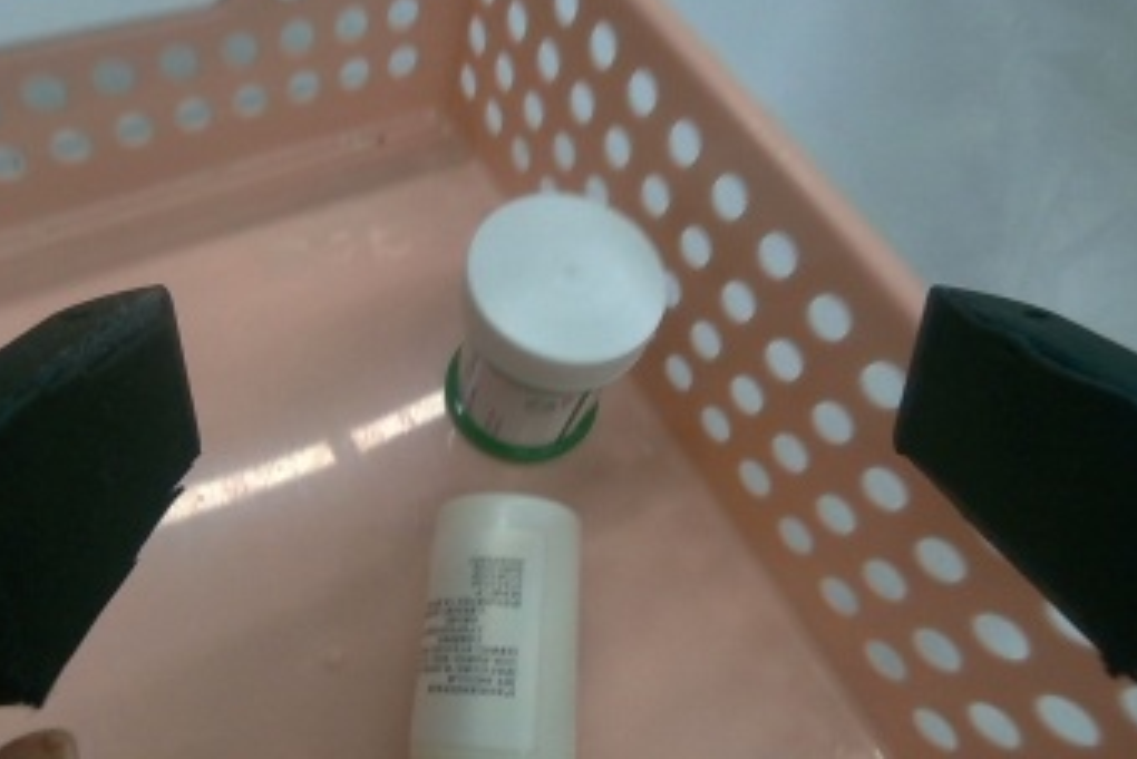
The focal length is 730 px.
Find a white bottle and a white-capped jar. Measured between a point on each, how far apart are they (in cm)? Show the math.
White bottle: at (499, 636), depth ≈ 13.1 cm
White-capped jar: at (553, 315), depth ≈ 13.7 cm
Gap across the image ≈ 5.9 cm
Depth gap = 13.7 − 13.1 = 0.6 cm
Straight-line distance = √(gap across the image² + depth gap²) = √(5.9² + 0.6²) = 5.9 cm
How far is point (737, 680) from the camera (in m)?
0.163
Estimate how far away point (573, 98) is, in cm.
17.1
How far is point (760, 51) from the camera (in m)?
0.271
